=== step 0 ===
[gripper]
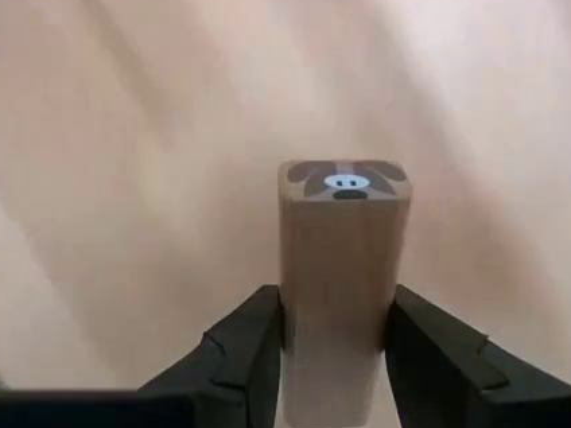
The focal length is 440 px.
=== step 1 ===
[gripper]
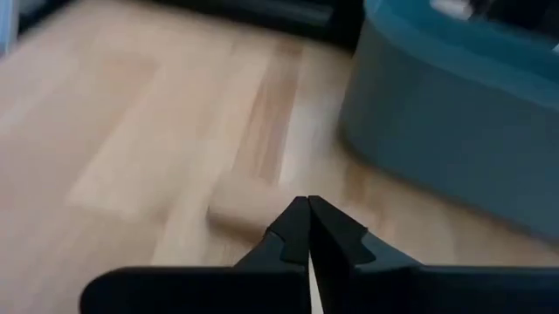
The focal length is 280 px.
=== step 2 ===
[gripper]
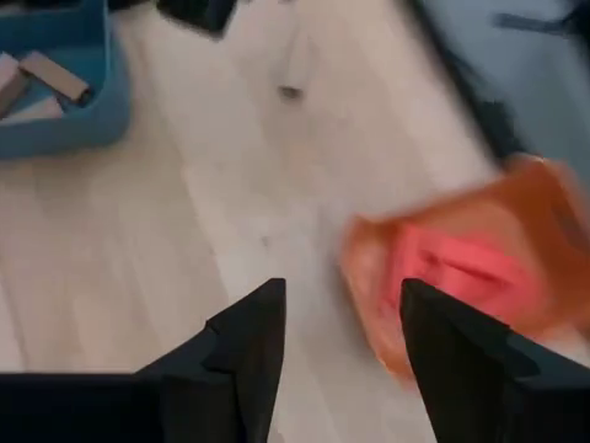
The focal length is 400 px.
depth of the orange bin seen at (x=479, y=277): 32.4 centimetres
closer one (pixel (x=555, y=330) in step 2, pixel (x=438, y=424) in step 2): pixel (x=438, y=424) in step 2
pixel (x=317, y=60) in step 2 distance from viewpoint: 39.5 centimetres
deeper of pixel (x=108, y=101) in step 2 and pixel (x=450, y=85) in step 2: pixel (x=450, y=85) in step 2
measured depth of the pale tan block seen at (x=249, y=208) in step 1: 13.5 centimetres
